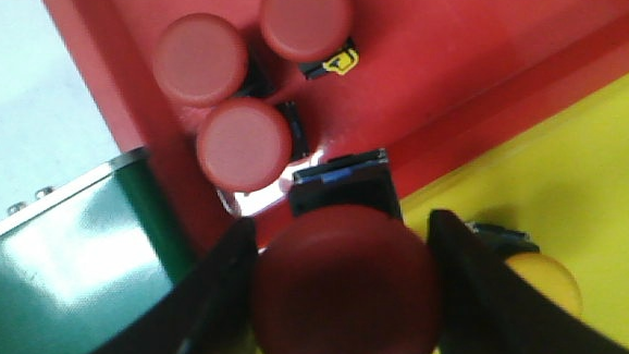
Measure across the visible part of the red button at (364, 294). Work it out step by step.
Real size ~ 3.3 cm
Opposite edges: (251, 294), (439, 294)
Size in the image = 439 - 251 = 188 px
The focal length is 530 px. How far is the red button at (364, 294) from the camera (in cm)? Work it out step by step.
Depth = focal length * real size / size in the image = 530 * 3.3 / 188 = 9.3 cm
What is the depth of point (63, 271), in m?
0.220
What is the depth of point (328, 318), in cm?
9.3
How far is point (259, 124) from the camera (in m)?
0.214
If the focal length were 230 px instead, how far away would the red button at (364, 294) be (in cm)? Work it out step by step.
Depth = focal length * real size / size in the image = 230 * 3.3 / 188 = 4.0 cm
